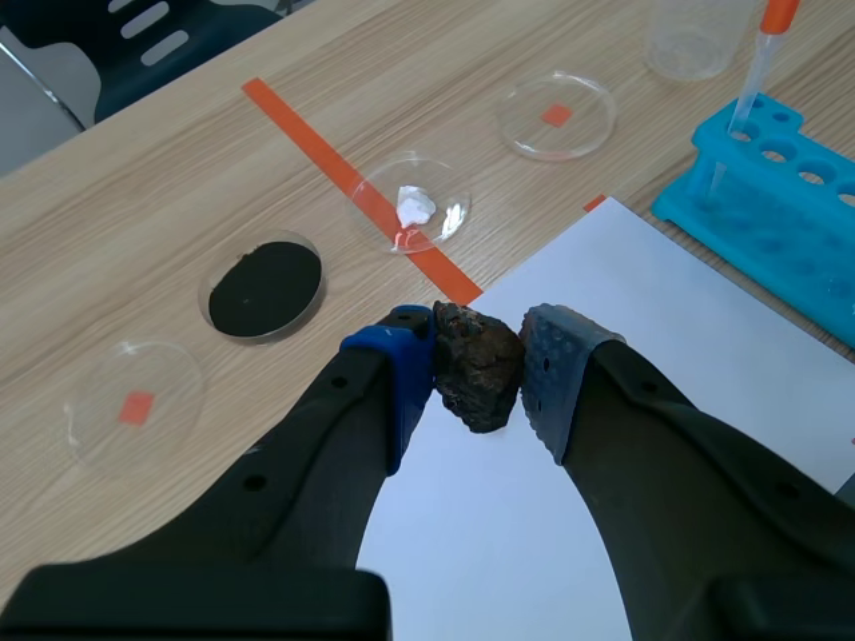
required jaw opening for the brown rock:
2.3 centimetres.
the brown rock camera depth:
13.8 centimetres.
